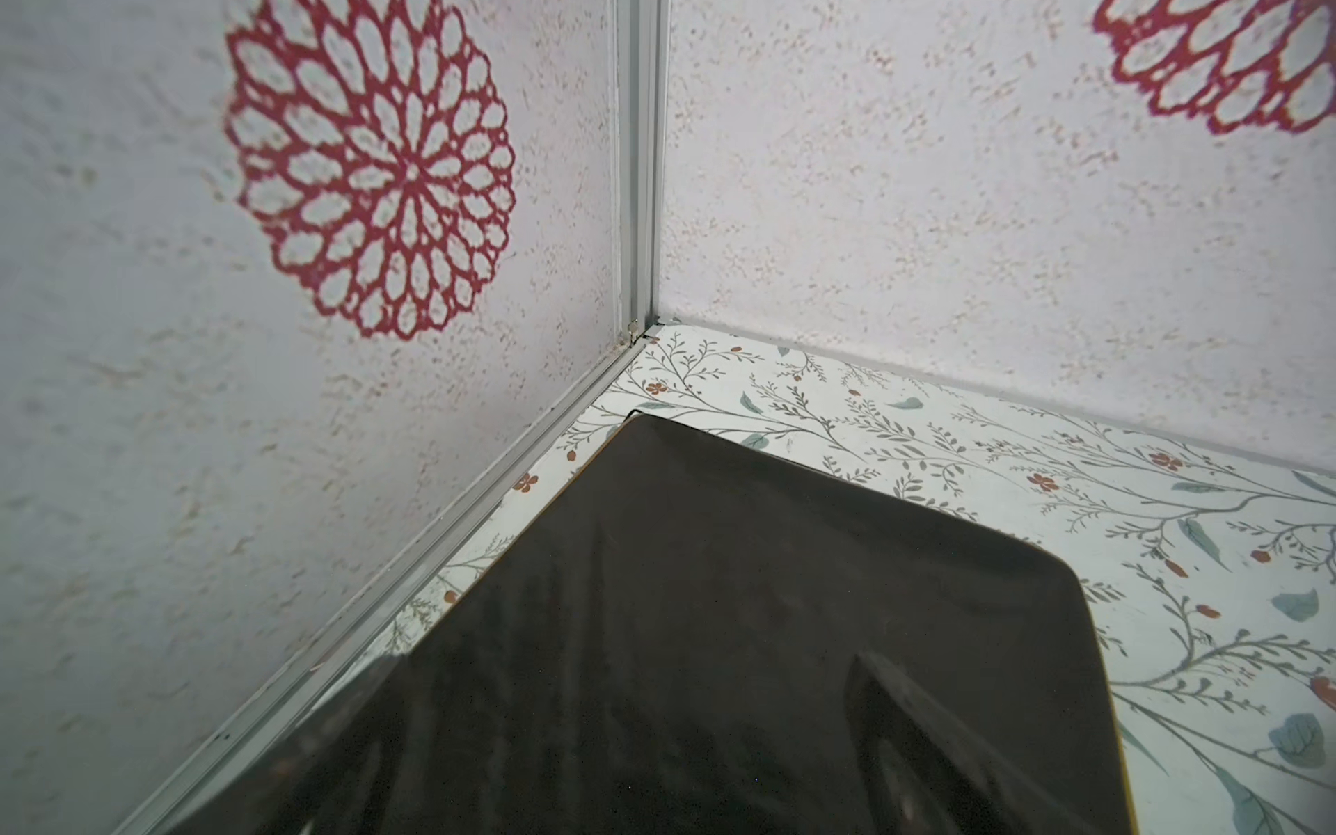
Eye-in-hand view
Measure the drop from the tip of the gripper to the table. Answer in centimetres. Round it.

12

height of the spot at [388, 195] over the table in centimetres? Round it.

15

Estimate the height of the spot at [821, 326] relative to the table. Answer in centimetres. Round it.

0

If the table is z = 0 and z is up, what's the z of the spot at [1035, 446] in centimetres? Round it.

0

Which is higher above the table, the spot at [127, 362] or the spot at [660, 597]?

spot at [127, 362]

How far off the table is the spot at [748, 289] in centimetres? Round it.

2

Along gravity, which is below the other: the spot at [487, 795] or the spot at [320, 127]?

spot at [487, 795]

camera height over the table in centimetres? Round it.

22

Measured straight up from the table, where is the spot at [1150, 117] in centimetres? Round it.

17

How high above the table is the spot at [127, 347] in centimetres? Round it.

13

